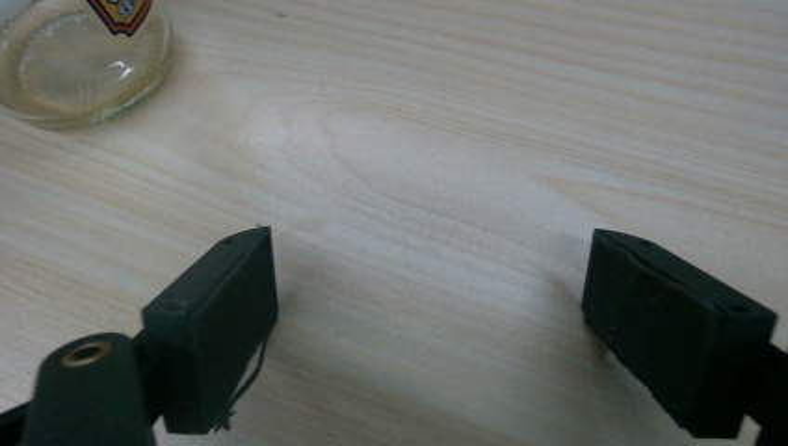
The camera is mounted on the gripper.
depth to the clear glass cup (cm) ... 14.1
